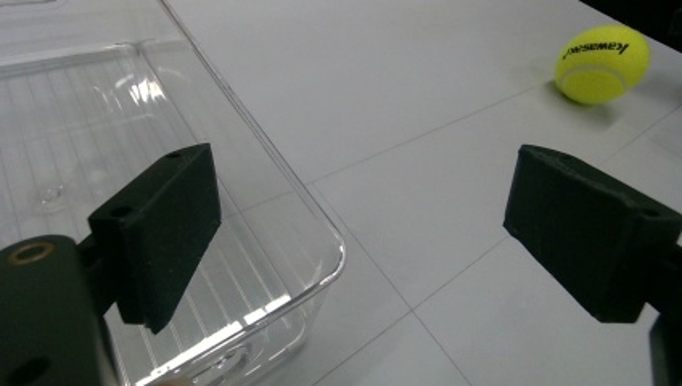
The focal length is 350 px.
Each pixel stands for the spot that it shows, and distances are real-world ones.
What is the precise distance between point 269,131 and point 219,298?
11.3 centimetres

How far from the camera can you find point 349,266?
178mm

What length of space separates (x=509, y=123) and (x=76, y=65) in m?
0.326

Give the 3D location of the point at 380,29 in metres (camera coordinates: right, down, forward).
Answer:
(0.039, -0.163, 0.347)

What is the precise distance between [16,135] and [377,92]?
0.232 meters

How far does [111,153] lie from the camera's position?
0.653 ft

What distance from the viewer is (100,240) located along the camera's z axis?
0.064 m

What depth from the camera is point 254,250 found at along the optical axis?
173 mm

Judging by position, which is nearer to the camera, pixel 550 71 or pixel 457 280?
pixel 457 280

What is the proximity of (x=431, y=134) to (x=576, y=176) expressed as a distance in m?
0.187

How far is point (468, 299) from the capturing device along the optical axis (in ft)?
0.588

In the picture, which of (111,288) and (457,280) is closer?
(111,288)

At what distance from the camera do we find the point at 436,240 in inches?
7.81

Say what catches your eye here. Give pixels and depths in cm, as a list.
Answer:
- ball (603, 63): 28.8 cm

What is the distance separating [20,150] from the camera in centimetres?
18.9

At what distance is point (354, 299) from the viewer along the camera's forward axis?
0.167m

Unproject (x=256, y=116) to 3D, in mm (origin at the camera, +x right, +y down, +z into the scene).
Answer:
(-57, -52, 234)

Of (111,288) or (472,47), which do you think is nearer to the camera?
(111,288)
